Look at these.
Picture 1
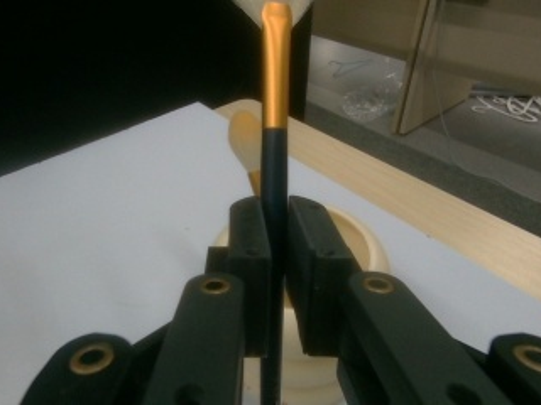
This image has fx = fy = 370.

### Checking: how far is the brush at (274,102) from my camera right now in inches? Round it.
3

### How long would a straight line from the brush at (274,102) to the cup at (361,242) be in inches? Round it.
6

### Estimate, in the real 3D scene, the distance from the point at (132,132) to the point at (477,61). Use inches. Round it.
52

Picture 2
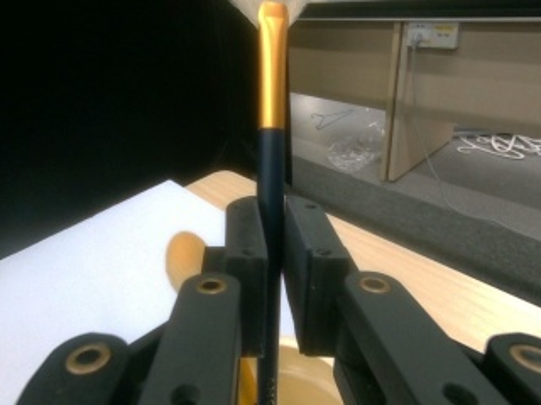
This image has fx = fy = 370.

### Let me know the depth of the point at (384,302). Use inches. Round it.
3

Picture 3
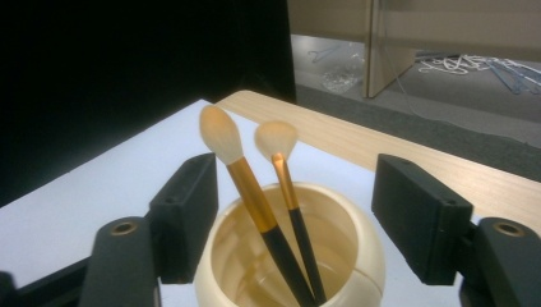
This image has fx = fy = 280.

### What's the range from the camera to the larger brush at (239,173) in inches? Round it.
6

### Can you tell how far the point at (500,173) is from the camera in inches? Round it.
12

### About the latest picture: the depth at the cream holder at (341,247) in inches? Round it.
7

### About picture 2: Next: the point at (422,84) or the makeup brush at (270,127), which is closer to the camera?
makeup brush at (270,127)

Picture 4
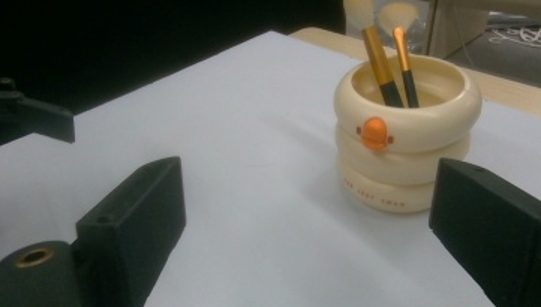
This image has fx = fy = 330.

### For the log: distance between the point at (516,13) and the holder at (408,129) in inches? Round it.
59

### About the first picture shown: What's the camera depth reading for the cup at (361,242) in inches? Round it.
8

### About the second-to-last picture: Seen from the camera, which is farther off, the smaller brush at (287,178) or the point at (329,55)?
point at (329,55)

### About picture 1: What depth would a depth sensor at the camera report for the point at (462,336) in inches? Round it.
11

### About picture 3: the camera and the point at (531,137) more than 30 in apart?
Yes.

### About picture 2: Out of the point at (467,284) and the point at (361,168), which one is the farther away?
point at (361,168)

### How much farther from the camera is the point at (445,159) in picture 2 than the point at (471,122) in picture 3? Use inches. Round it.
19

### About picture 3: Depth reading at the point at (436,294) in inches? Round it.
8

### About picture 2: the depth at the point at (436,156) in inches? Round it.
75

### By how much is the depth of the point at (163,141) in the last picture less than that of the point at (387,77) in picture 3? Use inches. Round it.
51

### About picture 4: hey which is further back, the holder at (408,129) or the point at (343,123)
point at (343,123)

